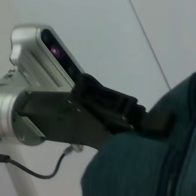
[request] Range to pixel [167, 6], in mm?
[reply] 674 mm
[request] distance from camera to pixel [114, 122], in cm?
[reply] 34.9 cm
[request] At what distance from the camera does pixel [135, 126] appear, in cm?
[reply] 34.2 cm
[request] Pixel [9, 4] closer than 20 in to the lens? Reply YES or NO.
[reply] NO
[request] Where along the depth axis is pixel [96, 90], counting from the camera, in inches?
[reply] 14.2 in
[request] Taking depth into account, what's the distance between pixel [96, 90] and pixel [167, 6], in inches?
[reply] 13.9 in
